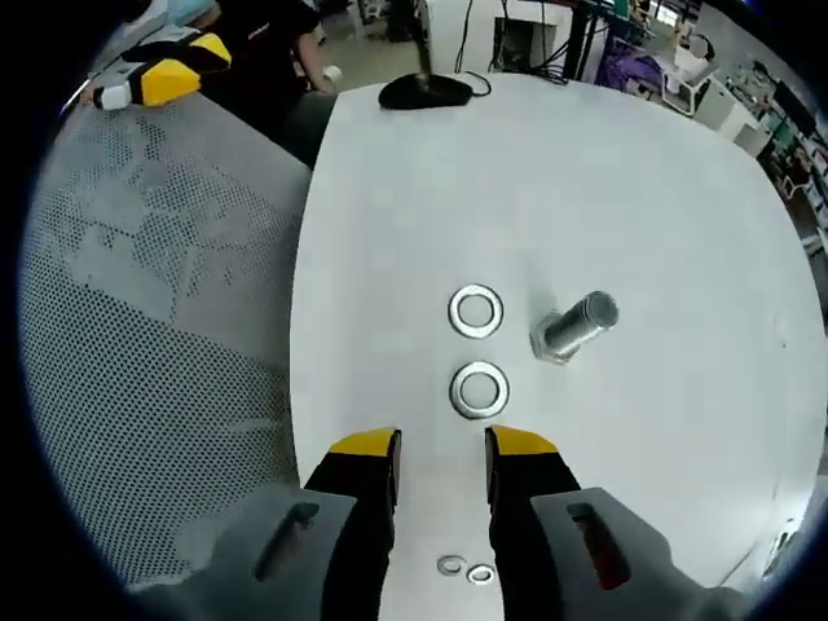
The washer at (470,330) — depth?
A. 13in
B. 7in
B
